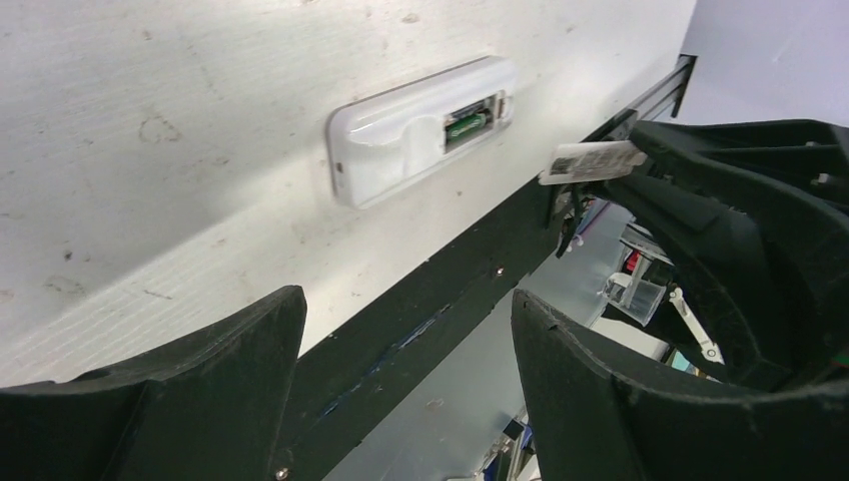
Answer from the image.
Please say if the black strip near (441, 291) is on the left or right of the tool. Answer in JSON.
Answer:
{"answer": "right"}
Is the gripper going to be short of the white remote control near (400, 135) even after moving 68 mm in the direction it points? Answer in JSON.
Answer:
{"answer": true}
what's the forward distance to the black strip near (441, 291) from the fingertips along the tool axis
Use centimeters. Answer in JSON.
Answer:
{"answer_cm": 10.8}
